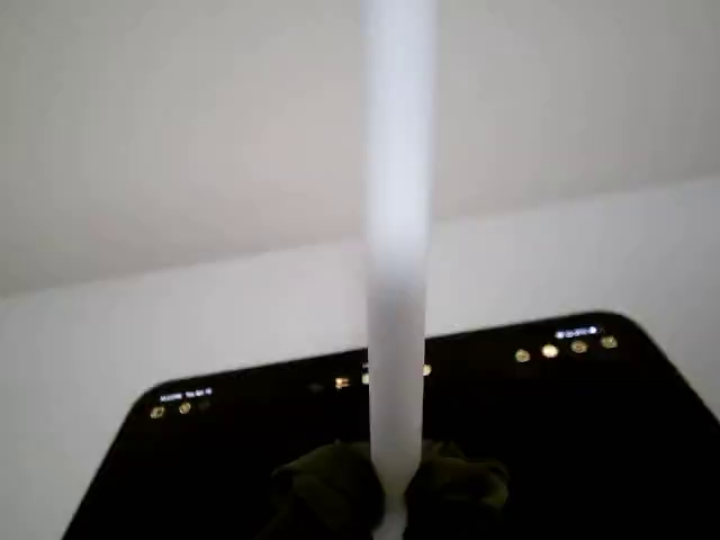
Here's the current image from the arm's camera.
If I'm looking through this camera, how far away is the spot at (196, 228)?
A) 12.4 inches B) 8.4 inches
B

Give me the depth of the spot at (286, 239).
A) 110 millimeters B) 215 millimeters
B

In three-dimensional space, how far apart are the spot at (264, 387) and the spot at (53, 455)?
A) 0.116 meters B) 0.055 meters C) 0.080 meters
C

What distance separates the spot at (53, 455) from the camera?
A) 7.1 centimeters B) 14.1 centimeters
B

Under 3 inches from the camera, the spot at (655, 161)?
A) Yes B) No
B

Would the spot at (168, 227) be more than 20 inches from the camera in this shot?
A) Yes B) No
B

